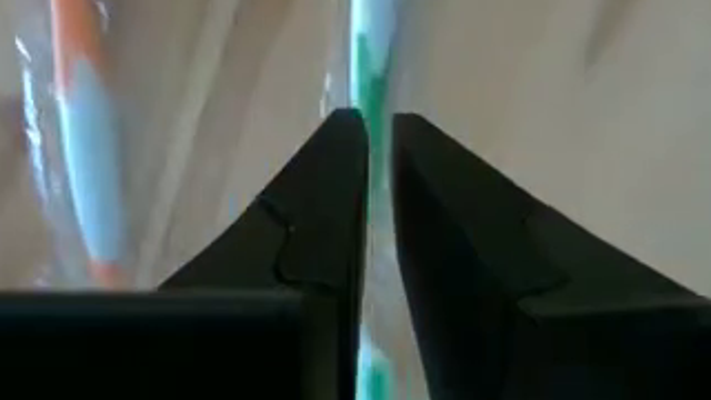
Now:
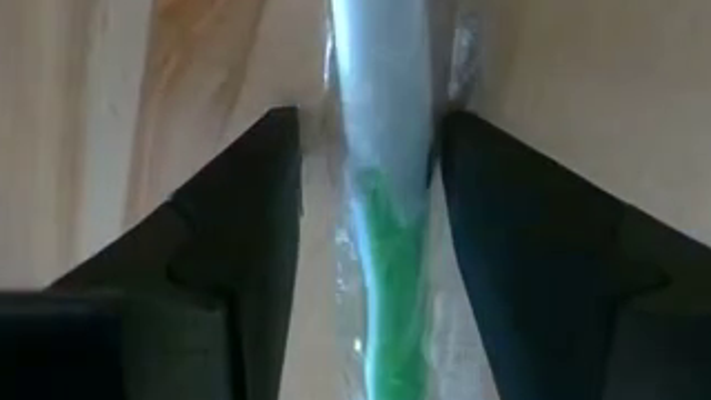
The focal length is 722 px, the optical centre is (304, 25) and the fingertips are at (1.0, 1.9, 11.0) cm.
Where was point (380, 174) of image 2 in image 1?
[366, 37]
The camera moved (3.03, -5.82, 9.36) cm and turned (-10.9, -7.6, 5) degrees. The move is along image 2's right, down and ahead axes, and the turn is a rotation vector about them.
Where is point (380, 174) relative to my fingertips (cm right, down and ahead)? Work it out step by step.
Same point in image 1: (366, 37)
Lens distortion: small
With the camera's turn undone = (366, 37) rotated by (10.9, 7.6, -5) degrees = (461, -113)
Parallax in y = -113 - 174 = -287 px
Pixels from centre = -113 - 25 = -138 px
Depth = (focal length * move down - pixels from centre * move ahead) / parallax = (722 * (-5.82) - (-138) * 9.36) / (-287) = (-4202.04 - (-1291.68)) / (-287) = -2910.36 / (-287) = 10.1 cm
Right of the camera = (x - centre x) * depth / focal length = (380 - 304) * 10.1 / 722 = 1.1 cm
Down from the camera = (y - centre y) * depth / focal length = (174 - 25) * 10.1 / 722 = 2.1 cm
Offset = (right, down, depth) - fingertips = (1.1, 2.1, 10.1) - (1.0, 1.9, 11.0) = (0.1, 0.2, -0.9) cm
Between the fingers? yes
